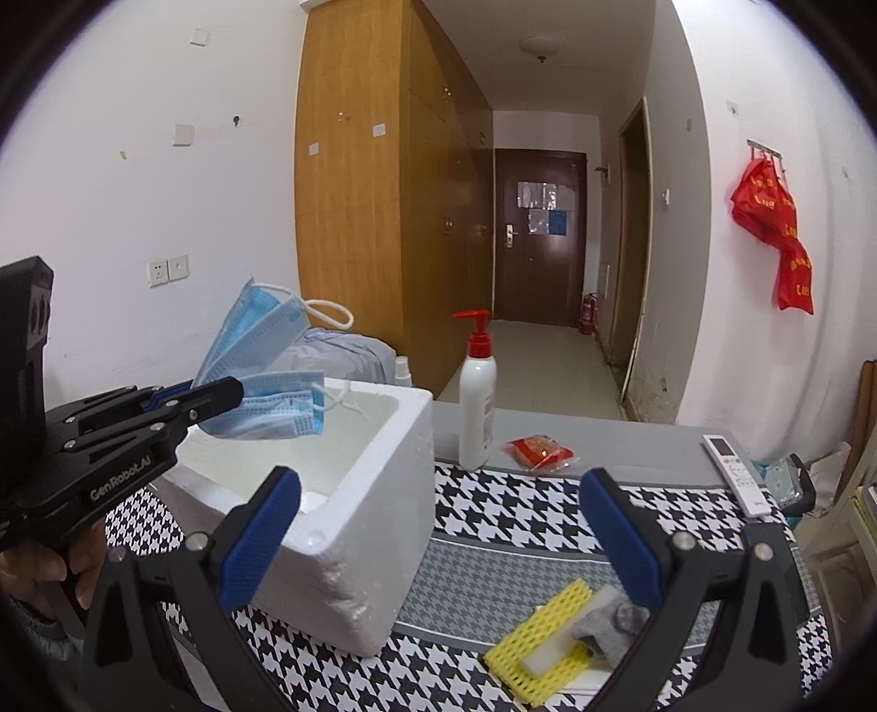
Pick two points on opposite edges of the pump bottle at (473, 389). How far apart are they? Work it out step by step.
Physical size: about 4.2 cm
Edges: (458, 390), (494, 389)
Size in the image = sqrt((494 - 458)^2 + (390 - 389)^2) = 36 px
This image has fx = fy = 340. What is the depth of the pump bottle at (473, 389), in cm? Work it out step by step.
Depth = focal length * physical size / size in the image = 340 * 4.2 / 36 = 39.7 cm
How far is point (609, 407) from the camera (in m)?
2.018
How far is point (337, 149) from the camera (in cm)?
125.4
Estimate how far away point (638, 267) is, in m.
2.194
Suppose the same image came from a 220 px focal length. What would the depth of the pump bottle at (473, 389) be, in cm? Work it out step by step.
Depth = focal length * physical size / size in the image = 220 * 4.2 / 36 = 25.7 cm
